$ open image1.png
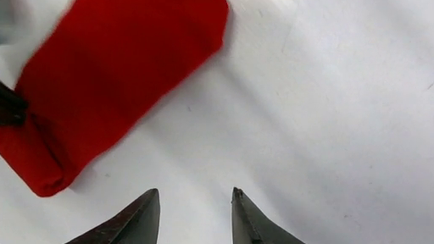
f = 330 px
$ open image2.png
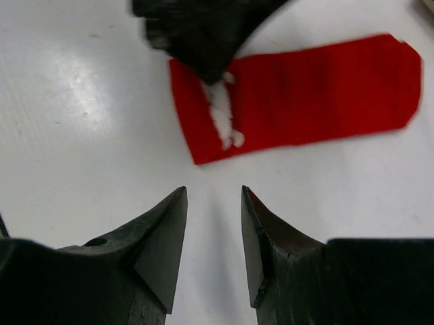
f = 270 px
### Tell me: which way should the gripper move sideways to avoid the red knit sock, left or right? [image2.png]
Left.

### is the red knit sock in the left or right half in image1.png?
Left.

